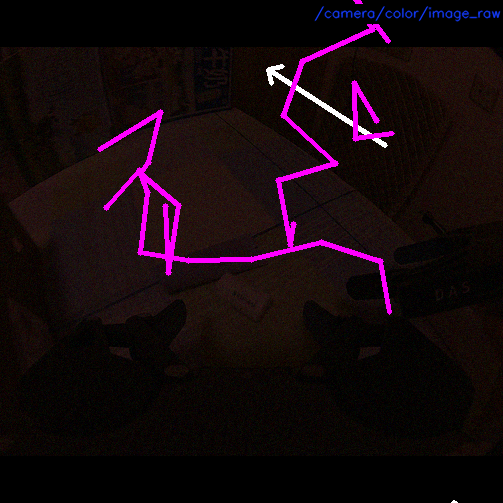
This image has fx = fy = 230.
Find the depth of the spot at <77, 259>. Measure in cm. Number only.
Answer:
23.1
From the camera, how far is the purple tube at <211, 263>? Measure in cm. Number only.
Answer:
22.3
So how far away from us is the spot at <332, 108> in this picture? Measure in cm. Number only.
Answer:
67.3
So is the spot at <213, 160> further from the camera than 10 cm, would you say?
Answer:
yes
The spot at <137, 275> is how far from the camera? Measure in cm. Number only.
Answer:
22.8
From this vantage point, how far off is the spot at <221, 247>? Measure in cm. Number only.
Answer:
24.0
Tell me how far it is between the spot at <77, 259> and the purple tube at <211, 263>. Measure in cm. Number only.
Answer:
17.3
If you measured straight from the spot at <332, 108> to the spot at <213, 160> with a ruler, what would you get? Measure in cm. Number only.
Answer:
58.5
